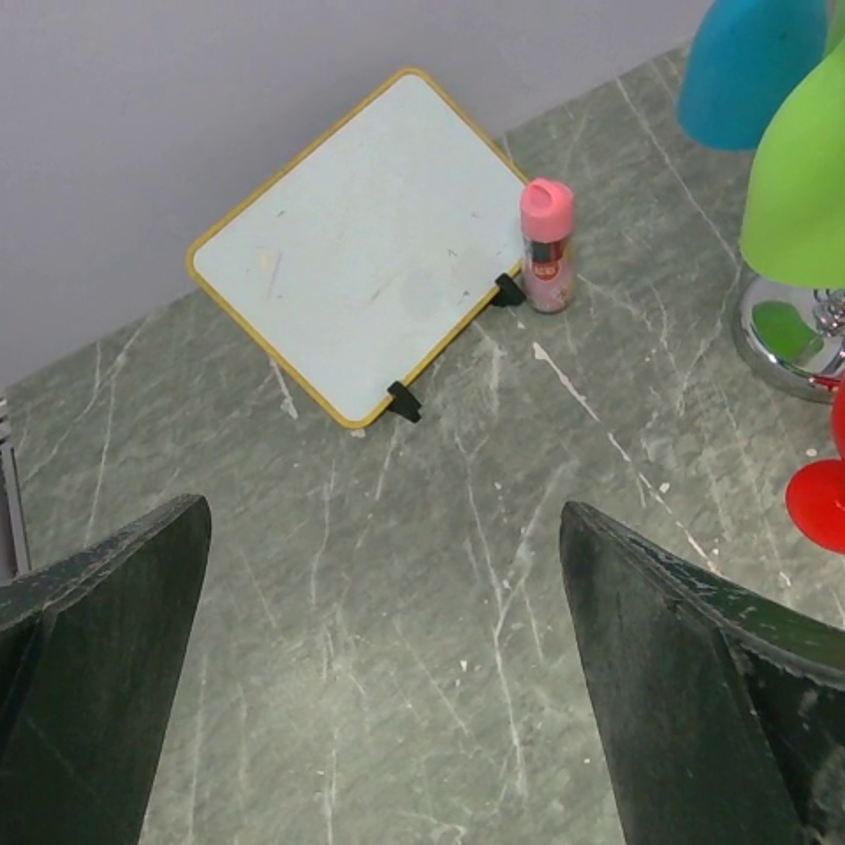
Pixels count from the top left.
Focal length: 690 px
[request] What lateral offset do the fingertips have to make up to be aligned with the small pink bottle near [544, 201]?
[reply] Right: 11.5 centimetres.
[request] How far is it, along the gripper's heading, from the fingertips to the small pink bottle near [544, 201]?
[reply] 40.0 centimetres.
